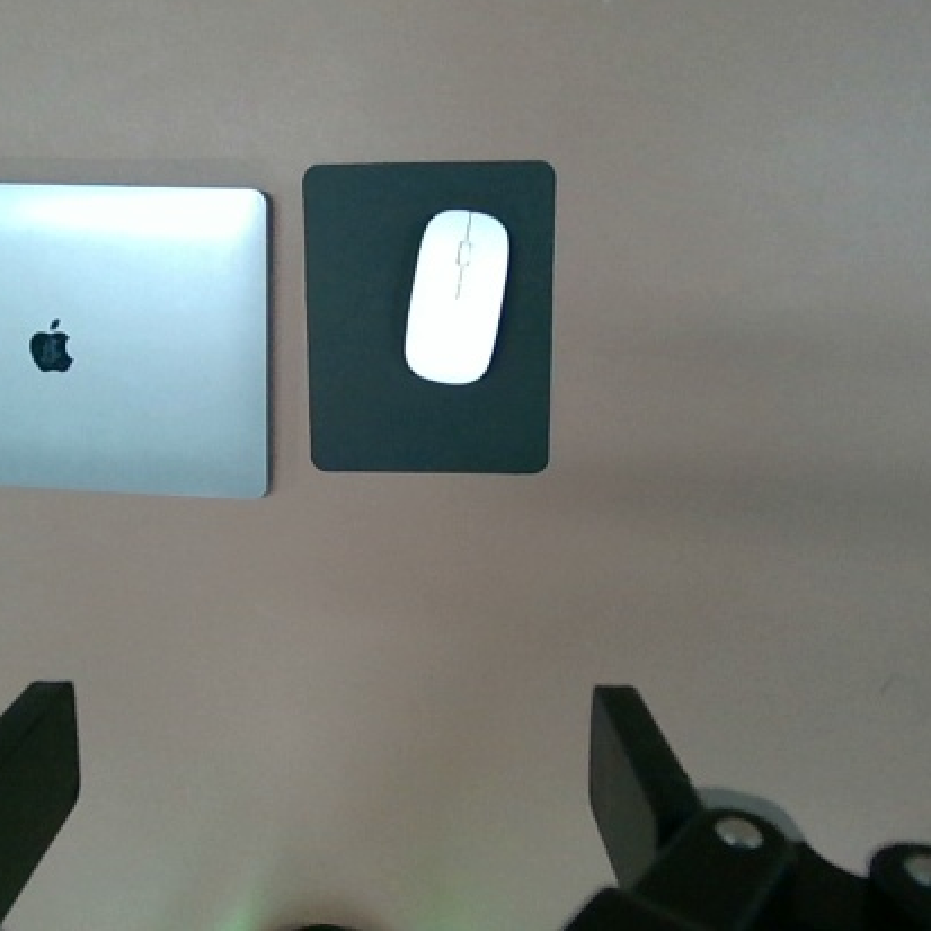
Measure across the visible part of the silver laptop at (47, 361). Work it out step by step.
Real size ≈ 20.9 cm
Edge pixels: (45, 486), (51, 186)
Apparent size = sqrt((51 - 45)^2 + (486 - 186)^2) = 300 px
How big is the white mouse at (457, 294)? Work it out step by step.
Real size ≈ 10.8 cm
Edge pixels: (443, 381), (471, 212)
Apparent size = sqrt((471 - 443)^2 + (381 - 212)^2) = 171 px
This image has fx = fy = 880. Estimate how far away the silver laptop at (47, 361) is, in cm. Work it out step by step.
Distance from the camera = focal length * real size / apparent size = 880 * 20.9 / 300 = 61.3 cm
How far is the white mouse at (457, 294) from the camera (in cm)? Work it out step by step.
Distance from the camera = focal length * real size / apparent size = 880 * 10.8 / 171 = 55.6 cm
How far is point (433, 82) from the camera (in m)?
0.552
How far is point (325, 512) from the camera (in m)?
0.619
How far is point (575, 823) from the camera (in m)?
0.659
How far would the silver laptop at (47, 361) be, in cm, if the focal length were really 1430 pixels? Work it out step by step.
Distance from the camera = focal length * real size / apparent size = 1430 * 20.9 / 300 = 99.6 cm
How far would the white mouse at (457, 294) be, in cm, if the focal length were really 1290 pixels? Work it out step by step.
Distance from the camera = focal length * real size / apparent size = 1290 * 10.8 / 171 = 81.5 cm
